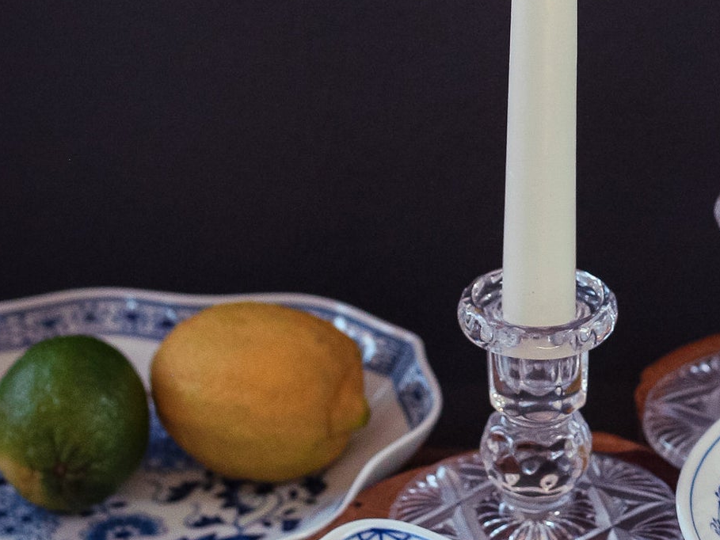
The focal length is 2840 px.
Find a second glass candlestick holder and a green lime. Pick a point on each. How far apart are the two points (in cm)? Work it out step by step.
Second glass candlestick holder: at (546, 459), depth ≈ 86.8 cm
Green lime: at (68, 422), depth ≈ 93.4 cm
Gap in the image plane ≈ 15.9 cm
Depth gap = 93.4 - 86.8 = 6.6 cm
Distance = √(gap in the image plane² + depth gap²) = √(15.9² + 6.6²) = 17.2 cm
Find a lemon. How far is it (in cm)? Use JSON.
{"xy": [260, 390], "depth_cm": 94.5}
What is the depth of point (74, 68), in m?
1.092
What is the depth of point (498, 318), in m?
0.845
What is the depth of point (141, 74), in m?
1.094
